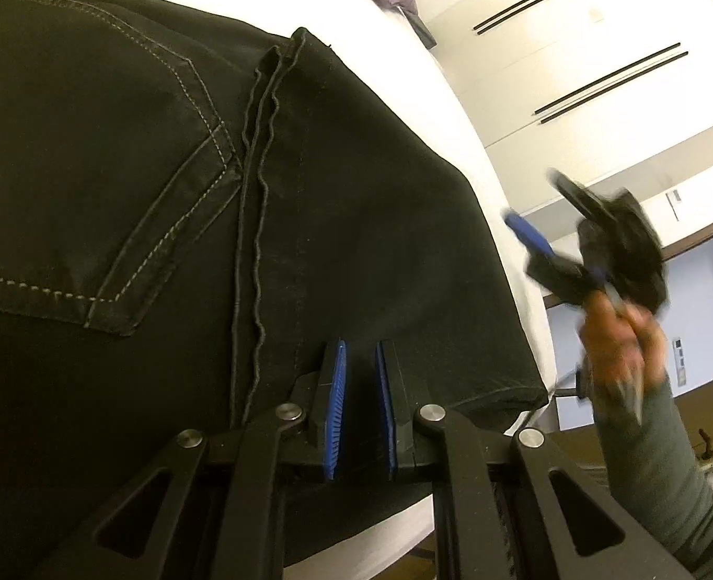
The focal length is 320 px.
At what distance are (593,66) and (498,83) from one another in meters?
0.56

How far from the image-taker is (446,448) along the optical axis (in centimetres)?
7.0

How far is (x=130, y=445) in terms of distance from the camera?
0.07m

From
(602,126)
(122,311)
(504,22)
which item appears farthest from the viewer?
(504,22)

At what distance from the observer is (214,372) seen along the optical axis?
10.6 centimetres

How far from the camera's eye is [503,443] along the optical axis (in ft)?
0.25

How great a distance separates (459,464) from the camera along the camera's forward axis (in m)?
0.06

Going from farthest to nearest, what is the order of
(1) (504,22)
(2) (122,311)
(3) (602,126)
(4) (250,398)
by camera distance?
1. (1) (504,22)
2. (3) (602,126)
3. (4) (250,398)
4. (2) (122,311)

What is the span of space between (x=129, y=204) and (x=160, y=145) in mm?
30

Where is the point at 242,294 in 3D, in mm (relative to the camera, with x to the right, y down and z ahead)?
(-44, 2, 122)

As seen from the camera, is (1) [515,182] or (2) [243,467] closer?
(2) [243,467]

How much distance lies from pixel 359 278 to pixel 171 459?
0.13 meters

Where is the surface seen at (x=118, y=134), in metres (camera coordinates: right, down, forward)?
(-0.089, -0.056, 0.086)

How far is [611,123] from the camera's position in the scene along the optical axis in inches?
38.41

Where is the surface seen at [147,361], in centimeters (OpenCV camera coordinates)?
(-6.7, 2.4, 8.8)

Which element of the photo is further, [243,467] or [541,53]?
[541,53]

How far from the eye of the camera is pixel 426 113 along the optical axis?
0.45 meters

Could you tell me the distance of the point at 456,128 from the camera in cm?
55.6

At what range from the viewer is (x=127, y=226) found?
9.1 cm

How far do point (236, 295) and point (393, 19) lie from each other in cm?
89.2

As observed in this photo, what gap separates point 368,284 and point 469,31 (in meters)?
2.25

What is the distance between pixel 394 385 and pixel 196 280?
7.9 cm

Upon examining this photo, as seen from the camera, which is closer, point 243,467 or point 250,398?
point 243,467
